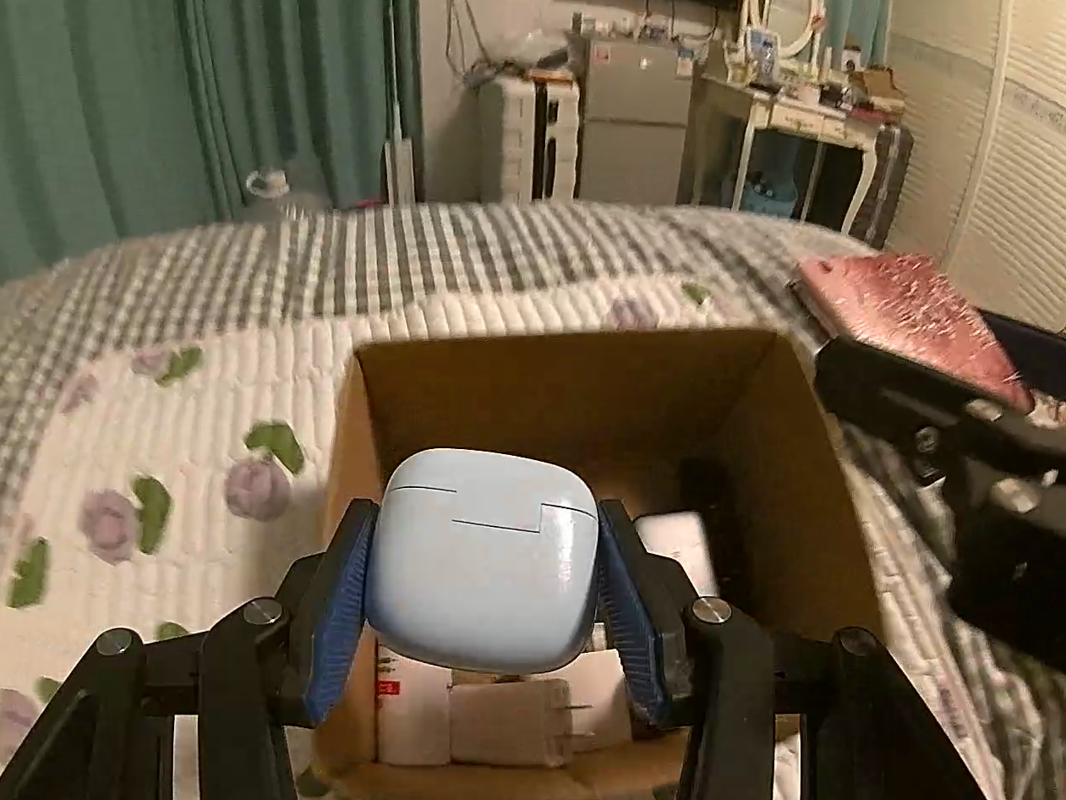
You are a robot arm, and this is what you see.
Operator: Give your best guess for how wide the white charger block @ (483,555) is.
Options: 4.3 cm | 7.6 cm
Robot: 4.3 cm
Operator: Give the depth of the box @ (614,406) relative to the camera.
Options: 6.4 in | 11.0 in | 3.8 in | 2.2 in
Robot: 11.0 in
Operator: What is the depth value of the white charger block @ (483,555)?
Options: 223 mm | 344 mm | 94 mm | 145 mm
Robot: 94 mm
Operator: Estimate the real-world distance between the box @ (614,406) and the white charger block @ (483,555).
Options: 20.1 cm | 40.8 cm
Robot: 20.1 cm
